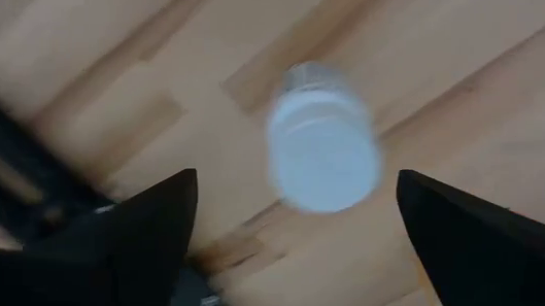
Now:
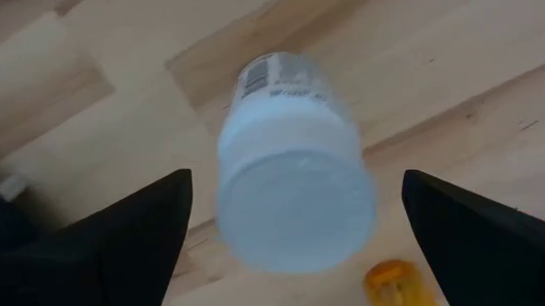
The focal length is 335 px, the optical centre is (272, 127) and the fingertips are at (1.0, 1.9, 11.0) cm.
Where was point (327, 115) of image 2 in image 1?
[338, 101]
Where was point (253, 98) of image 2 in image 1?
[288, 97]
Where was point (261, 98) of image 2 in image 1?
[293, 96]
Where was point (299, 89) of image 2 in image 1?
[318, 85]
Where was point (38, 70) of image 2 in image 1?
[132, 105]
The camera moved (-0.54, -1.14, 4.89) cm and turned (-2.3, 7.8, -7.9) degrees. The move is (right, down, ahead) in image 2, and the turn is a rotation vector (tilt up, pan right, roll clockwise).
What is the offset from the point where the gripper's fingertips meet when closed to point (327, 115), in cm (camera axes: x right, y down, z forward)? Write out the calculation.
Same point in image 1: (338, 101)
Lens distortion: small
Without the rotation = (338, 101) rotated by (2.3, -7.8, 7.9) degrees = (296, 94)
Shift in x = 296 - 327 = -31 px
Pixels from centre = 296 - 272 = 24 px
Depth = (focal length * move right - pixels from centre * move ahead) / shift = (335 * (-0.54) - 24 * 4.89) / (-31) = (-180.9 - 117.36) / (-31) = -298.26 / (-31) = 9.6 cm
Right of the camera = (x - centre x) * depth / focal length = (327 - 272) * 9.6 / 335 = 1.6 cm
Down from the camera = (y - centre y) * depth / focal length = (115 - 127) * 9.6 / 335 = -0.3 cm
From the fingertips = (right, down, depth) - fingertips = (1.6, -0.3, 9.6) - (1.0, 1.9, 11.0) = (0.6, -2.2, -1.4) cm
Is that point where the fingertips would close? no
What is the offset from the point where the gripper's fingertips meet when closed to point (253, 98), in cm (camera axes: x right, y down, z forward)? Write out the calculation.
Same point in image 1: (288, 97)
Lens distortion: small
Without the rotation = (288, 97) rotated by (2.3, -7.8, 7.9) degrees = (247, 83)
Shift in y = 83 - 98 = -15 px
Pixels from centre = 83 - 127 = -44 px
Depth = (focal length * move down - pixels from centre * move ahead) / shift = (335 * (-1.14) - (-44) * 4.89) / (-15) = (-381.9 - (-215.16)) / (-15) = -166.74 / (-15) = 11.1 cm
Right of the camera = (x - centre x) * depth / focal length = (253 - 272) * 11.1 / 335 = -0.6 cm
Down from the camera = (y - centre y) * depth / focal length = (98 - 127) * 11.1 / 335 = -1.0 cm
From the fingertips = (right, down, depth) - fingertips = (-0.6, -1.0, 11.1) - (1.0, 1.9, 11.0) = (-1.6, -2.9, 0.1) cm
Is that point where the fingertips would close? no
